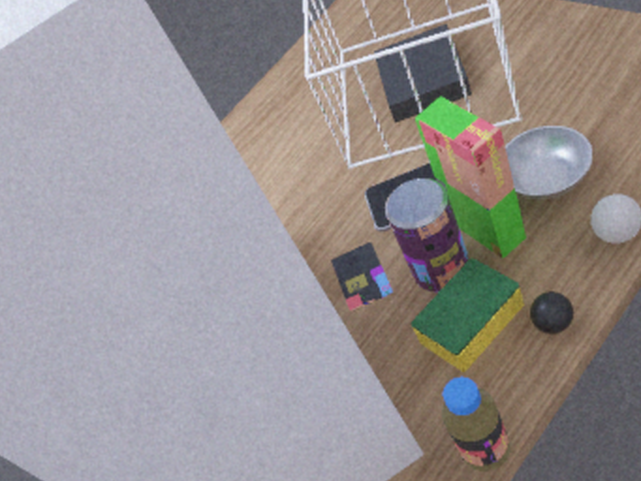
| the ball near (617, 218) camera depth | 79.0 cm |
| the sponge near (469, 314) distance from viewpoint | 78.6 cm |
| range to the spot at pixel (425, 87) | 103.8 cm |
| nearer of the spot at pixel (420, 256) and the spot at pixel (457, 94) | the spot at pixel (420, 256) |
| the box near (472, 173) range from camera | 77.5 cm |
